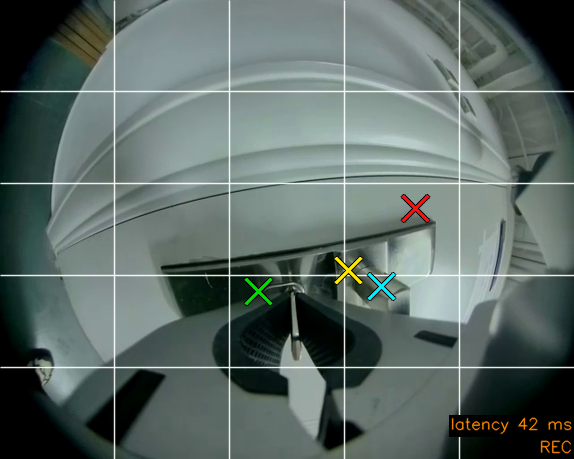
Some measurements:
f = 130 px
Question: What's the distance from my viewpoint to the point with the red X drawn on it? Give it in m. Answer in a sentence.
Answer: In camera coordinates, the point with the red X drawn on it has a depth of 0.123 metres.

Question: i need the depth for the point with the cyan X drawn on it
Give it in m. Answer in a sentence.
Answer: From the look of it, the point with the cyan X drawn on it is 0.081 metres from the camera.

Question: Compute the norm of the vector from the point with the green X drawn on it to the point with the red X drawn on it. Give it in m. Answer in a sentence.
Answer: The straight-line distance between the point with the green X drawn on it and the point with the red X drawn on it is 0.191 metres.

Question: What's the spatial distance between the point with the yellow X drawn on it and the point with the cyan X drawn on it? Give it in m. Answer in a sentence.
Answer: A string stretched from the point with the yellow X drawn on it to the point with the cyan X drawn on it would measure 0.032 metres.

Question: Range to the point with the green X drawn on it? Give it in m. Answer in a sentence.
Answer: The point with the green X drawn on it sits 0.109 metres from the camera.

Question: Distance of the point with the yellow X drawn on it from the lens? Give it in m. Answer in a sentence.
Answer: The point with the yellow X drawn on it has a depth from the camera of 0.110 metres.

